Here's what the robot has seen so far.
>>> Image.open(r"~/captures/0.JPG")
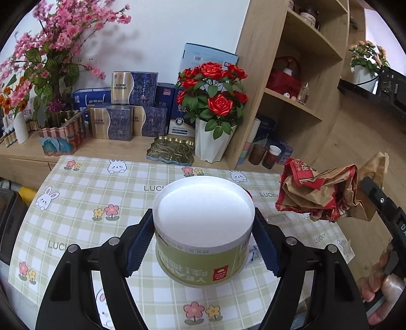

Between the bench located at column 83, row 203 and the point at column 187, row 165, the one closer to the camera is the bench located at column 83, row 203.
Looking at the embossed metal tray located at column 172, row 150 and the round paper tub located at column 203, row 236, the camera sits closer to the round paper tub.
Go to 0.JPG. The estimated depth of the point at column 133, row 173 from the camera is 19.4 in.
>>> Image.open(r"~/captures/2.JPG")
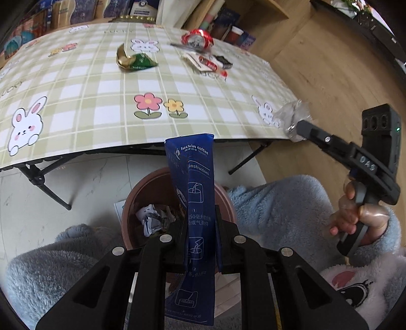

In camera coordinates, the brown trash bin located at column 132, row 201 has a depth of 11.0 in.
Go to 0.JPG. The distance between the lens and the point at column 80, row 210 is 12.6 in.
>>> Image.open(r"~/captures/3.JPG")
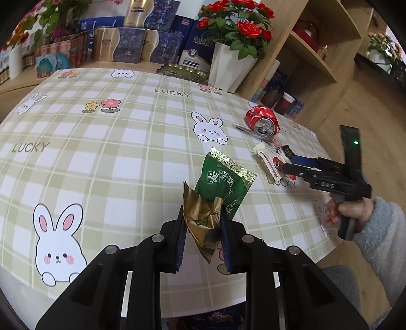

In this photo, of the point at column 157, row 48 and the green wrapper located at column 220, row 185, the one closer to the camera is the green wrapper located at column 220, row 185.
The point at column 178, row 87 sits 15.3 in from the camera.
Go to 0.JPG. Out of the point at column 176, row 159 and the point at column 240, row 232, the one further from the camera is the point at column 176, row 159.
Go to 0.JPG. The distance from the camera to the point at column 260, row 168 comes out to 30.4 in.
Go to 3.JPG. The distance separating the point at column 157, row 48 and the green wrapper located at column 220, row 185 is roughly 27.7 in.
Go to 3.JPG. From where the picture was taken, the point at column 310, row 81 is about 25.3 in away.
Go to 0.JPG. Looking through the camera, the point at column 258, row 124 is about 24.7 in away.
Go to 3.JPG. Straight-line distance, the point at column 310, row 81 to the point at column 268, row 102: 14.1 in.
